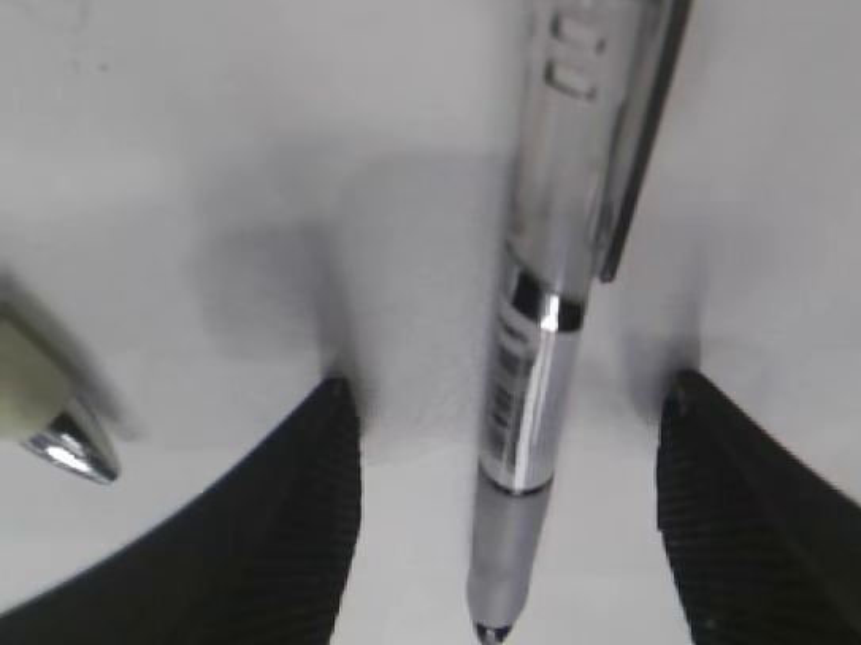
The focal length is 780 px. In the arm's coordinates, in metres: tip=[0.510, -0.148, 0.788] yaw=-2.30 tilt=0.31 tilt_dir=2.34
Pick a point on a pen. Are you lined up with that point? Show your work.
Pen: pixel (611, 3)
Where the gripper would land: (503, 397)
Offset right in the image ≈ 0.009 m
Offset up in the image ≈ 0.067 m
Image right, in the arm's axes = (cos(yaw), sin(yaw)) = (cos(-2.30), sin(-2.30)) = (-0.666, -0.746)
Image up, in the arm's axes = (-sin(yaw), cos(yaw)) = (0.746, -0.666)
Move = offset right × image right + offset up × image up = 0.009 × (-0.666, -0.746) + 0.067 × (0.746, -0.666) = (0.044, -0.051) m
Goal = tip + move = (0.510, -0.148) + (0.044, -0.051) = (0.554, -0.199) m
Length of the move = √(0.044² + (-0.051)²) = 0.067 m
Lined up (within 0.02 m)? 0.067 ≥ 0.02, so no
